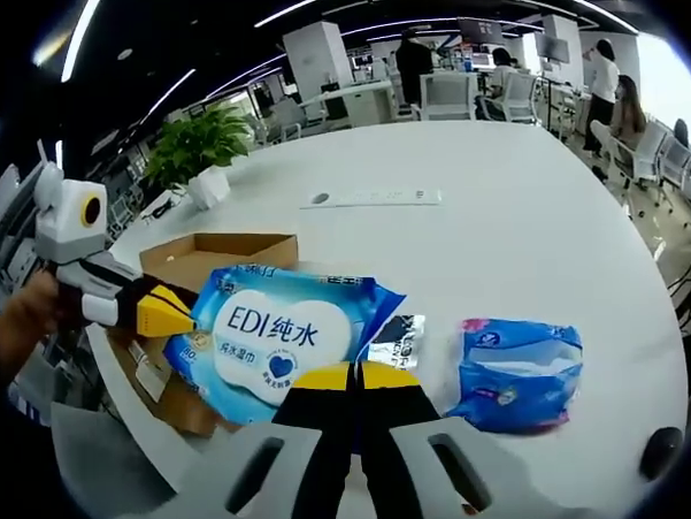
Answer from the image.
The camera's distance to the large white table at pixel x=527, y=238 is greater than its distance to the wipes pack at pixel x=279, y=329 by 0.136 meters.
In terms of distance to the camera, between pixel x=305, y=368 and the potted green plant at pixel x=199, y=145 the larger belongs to the potted green plant at pixel x=199, y=145.
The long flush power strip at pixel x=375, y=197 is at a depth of 0.468 meters.
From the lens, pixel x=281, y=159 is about 0.857 meters away.
